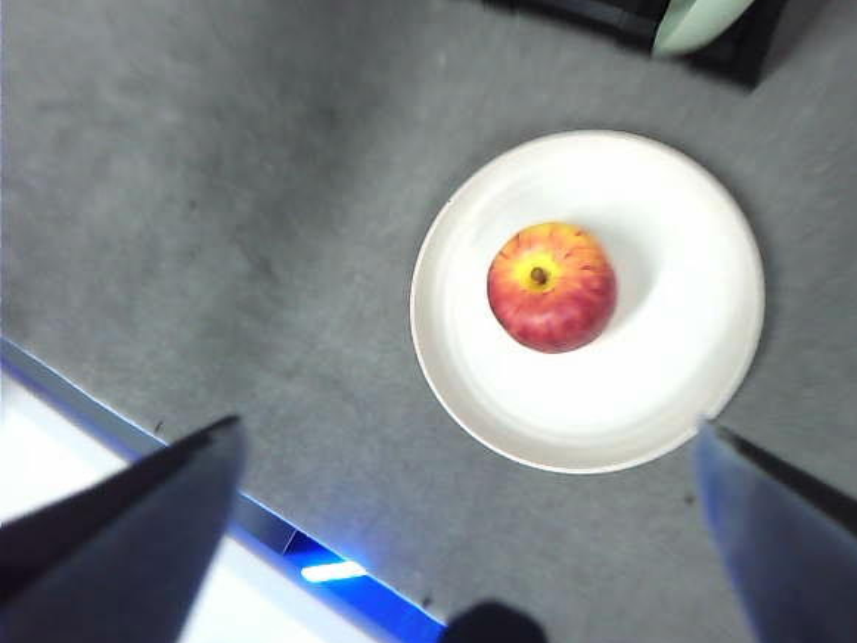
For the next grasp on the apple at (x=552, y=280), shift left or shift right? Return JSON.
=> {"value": "right"}
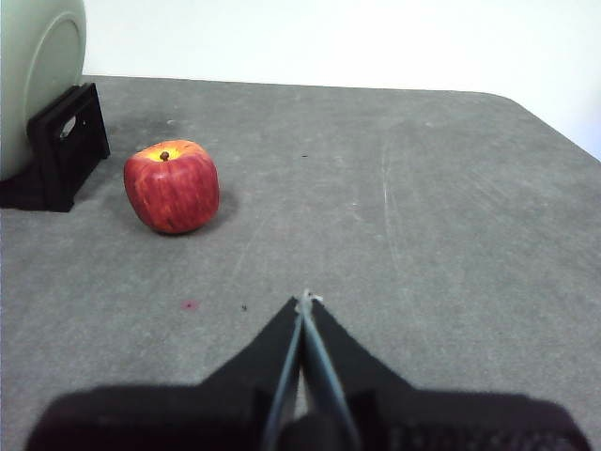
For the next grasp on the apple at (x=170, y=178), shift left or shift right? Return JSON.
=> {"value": "left"}
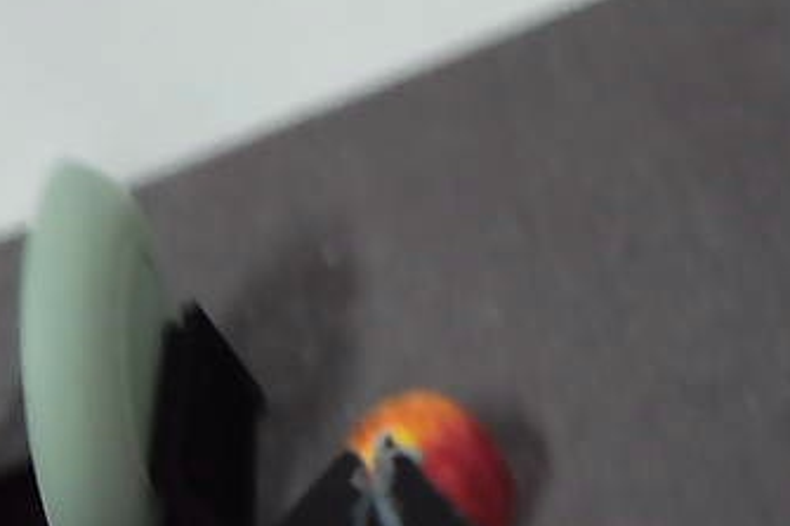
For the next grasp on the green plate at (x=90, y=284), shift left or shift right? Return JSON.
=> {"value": "left"}
